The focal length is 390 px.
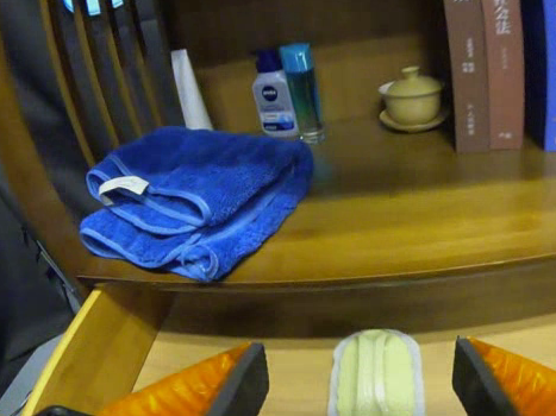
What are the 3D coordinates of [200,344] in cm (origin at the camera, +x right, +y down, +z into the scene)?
(-8.4, 15.7, 36.9)

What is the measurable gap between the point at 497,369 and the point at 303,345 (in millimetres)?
252

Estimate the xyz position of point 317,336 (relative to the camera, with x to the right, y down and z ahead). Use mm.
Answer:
(32, 137, 342)

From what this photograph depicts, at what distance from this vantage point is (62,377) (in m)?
0.252

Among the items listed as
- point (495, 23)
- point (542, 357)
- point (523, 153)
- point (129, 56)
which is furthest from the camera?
point (129, 56)

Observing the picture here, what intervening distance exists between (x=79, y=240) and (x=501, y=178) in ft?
1.284

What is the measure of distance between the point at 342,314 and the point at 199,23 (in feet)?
1.558

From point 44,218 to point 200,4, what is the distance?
0.392 metres

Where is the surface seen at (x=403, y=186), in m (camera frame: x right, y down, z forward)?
(0.113, -0.023, 0.340)

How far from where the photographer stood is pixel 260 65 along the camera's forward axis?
472mm

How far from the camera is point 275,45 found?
49.4cm

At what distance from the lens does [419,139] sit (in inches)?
16.58

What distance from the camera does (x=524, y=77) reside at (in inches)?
12.72

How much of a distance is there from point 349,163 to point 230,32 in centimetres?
28.5

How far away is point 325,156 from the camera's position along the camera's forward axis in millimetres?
438

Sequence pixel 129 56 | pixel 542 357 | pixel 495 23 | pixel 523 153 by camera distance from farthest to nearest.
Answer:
1. pixel 129 56
2. pixel 523 153
3. pixel 495 23
4. pixel 542 357

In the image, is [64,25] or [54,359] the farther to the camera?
[64,25]

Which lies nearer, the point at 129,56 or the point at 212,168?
the point at 212,168

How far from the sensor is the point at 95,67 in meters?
0.357

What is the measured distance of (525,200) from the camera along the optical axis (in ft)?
0.884

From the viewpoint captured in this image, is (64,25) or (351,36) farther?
(351,36)

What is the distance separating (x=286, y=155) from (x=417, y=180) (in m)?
0.124

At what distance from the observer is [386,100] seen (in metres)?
0.427
